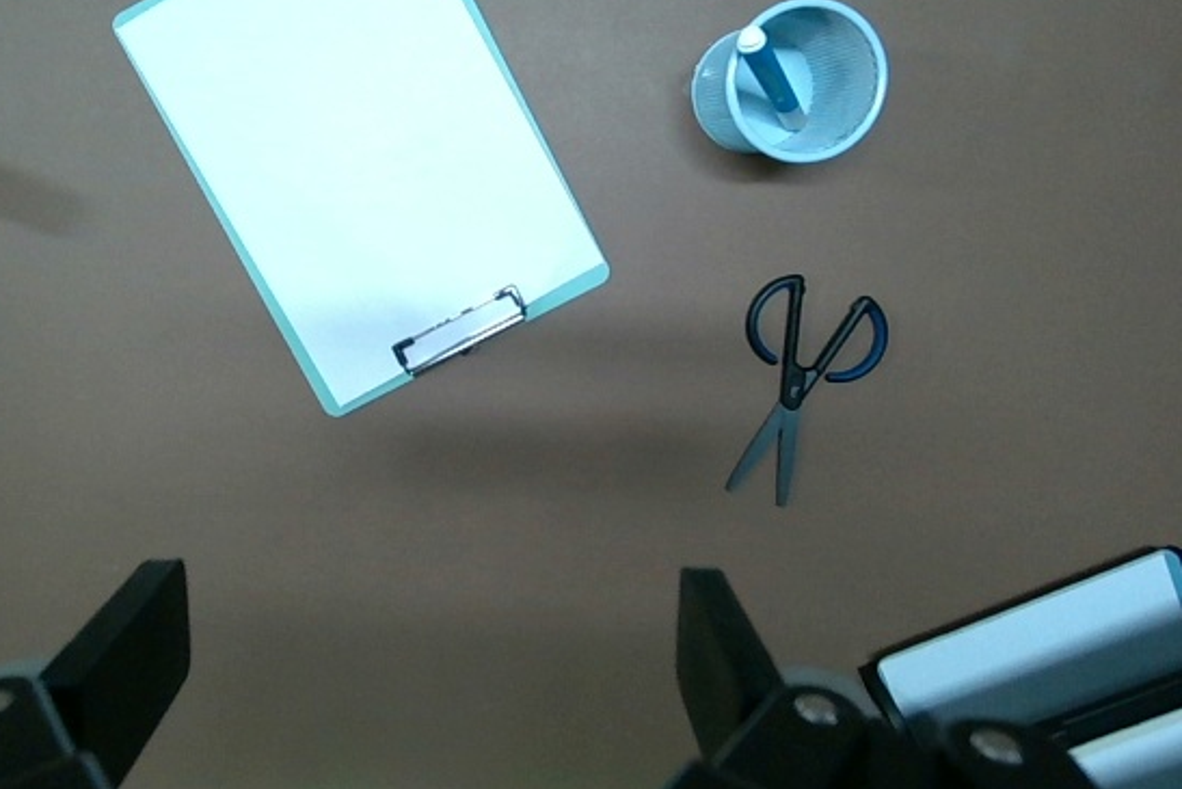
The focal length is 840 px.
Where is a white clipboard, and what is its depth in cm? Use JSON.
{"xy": [325, 72], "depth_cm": 55.7}
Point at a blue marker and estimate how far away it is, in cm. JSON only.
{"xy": [753, 42], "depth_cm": 43.8}
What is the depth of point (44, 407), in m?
0.59
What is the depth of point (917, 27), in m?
0.55
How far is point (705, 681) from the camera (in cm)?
12.8
